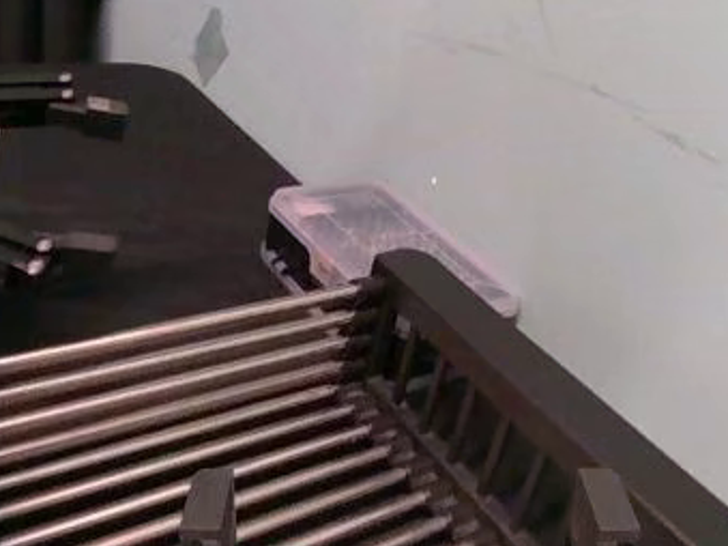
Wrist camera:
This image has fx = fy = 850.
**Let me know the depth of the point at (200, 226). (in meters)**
0.60 meters

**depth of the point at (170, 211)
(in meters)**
0.61 meters

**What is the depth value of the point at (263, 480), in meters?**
0.40 meters

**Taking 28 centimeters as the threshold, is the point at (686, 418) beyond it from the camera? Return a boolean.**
true

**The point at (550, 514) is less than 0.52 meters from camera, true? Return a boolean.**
true

